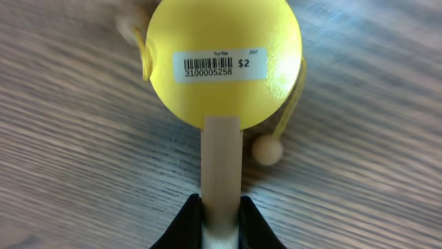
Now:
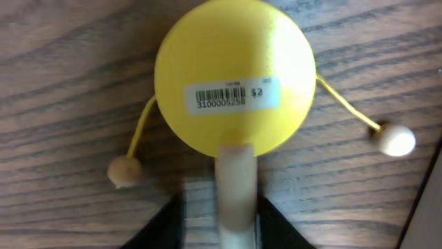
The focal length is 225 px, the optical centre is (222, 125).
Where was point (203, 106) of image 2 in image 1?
moved
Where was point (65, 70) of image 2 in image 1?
out of view
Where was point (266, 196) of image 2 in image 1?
on the gripper
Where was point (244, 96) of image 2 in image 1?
moved
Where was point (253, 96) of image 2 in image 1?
moved
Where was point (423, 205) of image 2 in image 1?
out of view
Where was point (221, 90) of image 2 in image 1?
moved
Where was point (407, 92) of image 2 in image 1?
out of view
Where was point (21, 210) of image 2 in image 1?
out of view
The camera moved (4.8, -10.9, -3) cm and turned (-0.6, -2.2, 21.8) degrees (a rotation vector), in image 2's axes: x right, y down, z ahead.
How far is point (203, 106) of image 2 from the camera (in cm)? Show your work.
Same point in image 1: it moved, so can't triangulate
Depth ≈ 6.8 cm
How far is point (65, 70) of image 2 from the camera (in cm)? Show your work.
Same point in image 1: out of view, so can't triangulate
Depth ≈ 8.0 cm
